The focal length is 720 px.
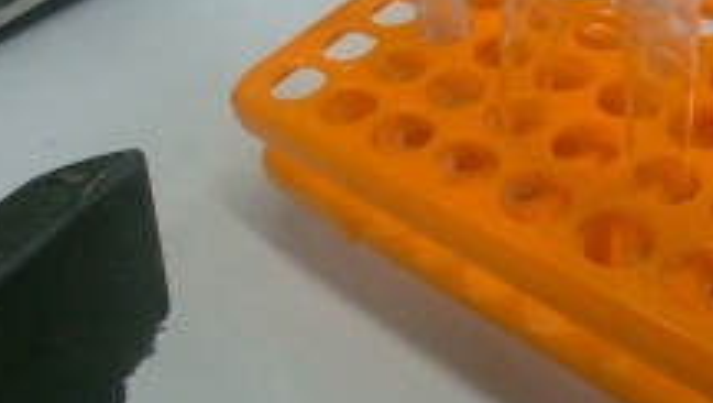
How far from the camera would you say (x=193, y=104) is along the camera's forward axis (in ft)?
1.03

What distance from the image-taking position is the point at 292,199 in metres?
0.26

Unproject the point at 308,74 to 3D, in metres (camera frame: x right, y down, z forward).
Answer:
(-0.016, -0.044, 0.250)

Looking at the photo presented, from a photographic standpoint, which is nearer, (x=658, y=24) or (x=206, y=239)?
(x=658, y=24)

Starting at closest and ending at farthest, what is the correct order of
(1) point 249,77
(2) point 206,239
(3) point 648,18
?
(3) point 648,18 → (1) point 249,77 → (2) point 206,239

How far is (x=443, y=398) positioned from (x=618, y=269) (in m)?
0.07

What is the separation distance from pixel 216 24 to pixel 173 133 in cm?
7.9

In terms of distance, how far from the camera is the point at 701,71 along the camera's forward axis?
19.0 cm

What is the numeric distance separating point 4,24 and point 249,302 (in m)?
0.25

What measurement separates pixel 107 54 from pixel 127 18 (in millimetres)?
30

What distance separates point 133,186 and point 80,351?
1.8 centimetres

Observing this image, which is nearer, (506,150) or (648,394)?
(648,394)

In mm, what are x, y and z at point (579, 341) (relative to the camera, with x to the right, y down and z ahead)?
(54, 34, 171)

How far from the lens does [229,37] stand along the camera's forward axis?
34.4cm

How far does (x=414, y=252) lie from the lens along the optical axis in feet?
0.66

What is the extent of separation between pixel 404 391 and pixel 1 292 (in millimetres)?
148

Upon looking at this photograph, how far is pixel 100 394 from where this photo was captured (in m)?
0.08

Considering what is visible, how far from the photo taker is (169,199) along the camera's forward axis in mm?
276

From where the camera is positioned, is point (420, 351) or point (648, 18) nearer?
point (648, 18)

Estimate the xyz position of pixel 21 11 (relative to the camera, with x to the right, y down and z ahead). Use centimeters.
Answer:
(-16.3, -9.4, 37.9)

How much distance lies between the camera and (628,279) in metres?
0.15

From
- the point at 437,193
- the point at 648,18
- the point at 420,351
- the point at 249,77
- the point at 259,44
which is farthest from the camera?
the point at 259,44

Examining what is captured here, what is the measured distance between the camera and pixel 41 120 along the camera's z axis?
1.079 ft
